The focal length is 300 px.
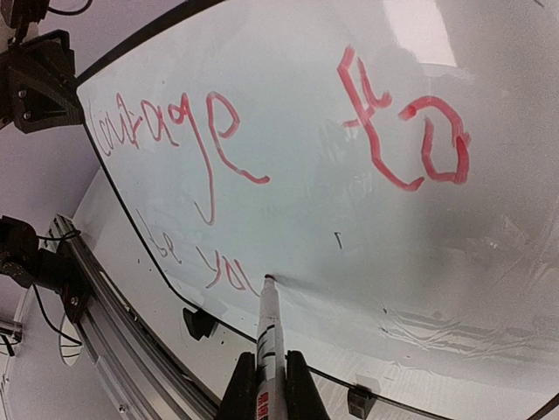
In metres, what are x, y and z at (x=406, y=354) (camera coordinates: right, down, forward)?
(0.063, 0.068, 0.123)

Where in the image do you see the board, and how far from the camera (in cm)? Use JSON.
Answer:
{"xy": [367, 237], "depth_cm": 9.5}

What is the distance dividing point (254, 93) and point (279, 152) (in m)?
0.021

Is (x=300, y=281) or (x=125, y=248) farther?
(x=125, y=248)

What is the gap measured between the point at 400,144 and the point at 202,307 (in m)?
0.226

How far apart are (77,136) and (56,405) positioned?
0.521 metres

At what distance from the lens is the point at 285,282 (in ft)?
0.466

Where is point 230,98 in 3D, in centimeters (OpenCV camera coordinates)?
(-1.4, -3.6, 9.3)

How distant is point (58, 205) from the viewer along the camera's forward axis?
544mm

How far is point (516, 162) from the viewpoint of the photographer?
0.053 meters

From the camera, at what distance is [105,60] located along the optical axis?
12.3 centimetres

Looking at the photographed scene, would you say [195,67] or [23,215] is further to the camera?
[23,215]

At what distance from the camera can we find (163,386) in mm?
257

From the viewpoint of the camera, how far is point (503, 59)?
4.3 centimetres

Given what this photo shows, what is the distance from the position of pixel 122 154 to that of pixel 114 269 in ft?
0.957

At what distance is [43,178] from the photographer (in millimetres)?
501

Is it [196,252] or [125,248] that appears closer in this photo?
[196,252]

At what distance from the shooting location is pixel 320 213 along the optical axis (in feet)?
0.332

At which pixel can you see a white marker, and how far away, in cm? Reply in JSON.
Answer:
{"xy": [269, 336], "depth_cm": 10.2}
